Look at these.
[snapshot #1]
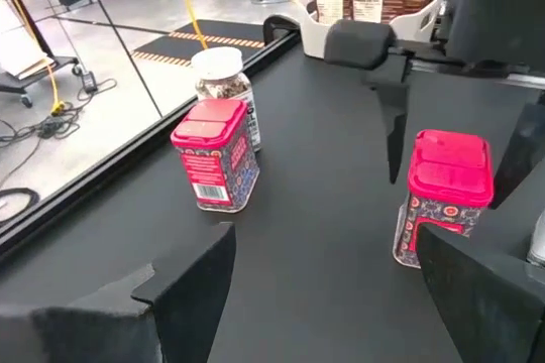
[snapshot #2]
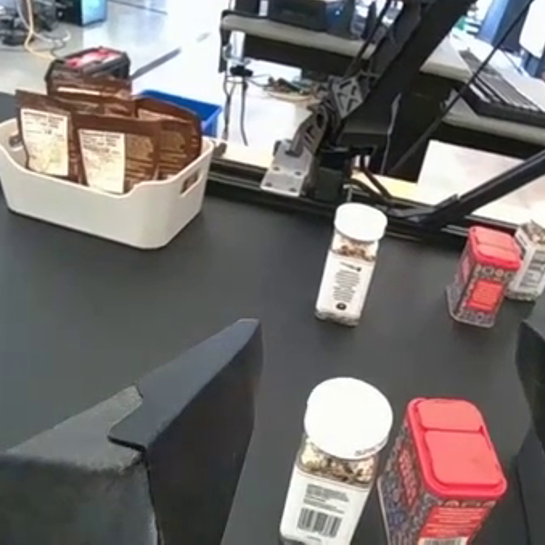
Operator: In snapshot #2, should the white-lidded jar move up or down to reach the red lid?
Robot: down
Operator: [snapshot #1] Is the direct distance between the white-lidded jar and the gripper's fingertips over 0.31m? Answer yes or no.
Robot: no
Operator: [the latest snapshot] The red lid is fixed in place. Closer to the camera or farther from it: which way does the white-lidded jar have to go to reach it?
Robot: closer
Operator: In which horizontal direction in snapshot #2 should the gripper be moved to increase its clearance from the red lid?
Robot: left
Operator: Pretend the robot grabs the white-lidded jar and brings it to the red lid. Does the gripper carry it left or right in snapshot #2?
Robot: right
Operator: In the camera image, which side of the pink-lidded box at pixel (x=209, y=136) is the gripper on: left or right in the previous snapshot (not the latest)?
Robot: right
